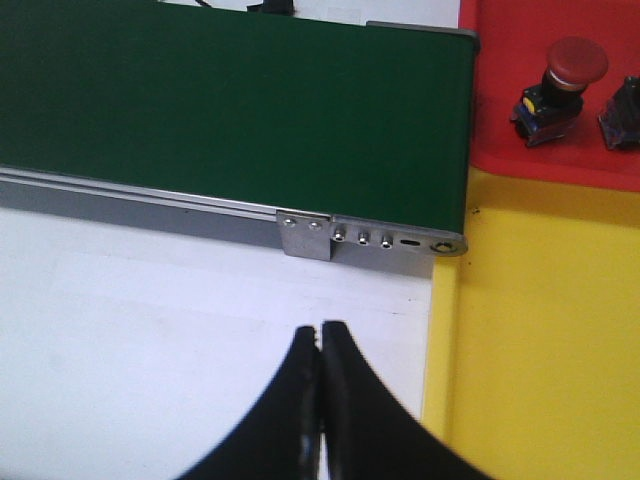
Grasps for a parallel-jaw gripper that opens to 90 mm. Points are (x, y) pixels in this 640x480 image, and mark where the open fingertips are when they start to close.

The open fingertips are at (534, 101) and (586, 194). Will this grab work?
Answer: No

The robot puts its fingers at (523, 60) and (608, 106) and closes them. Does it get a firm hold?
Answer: Yes

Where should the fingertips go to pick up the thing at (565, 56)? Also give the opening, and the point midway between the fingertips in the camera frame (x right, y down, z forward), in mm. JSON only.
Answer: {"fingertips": [[518, 71], [602, 108]], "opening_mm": 60, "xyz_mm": [167, -96, 341]}

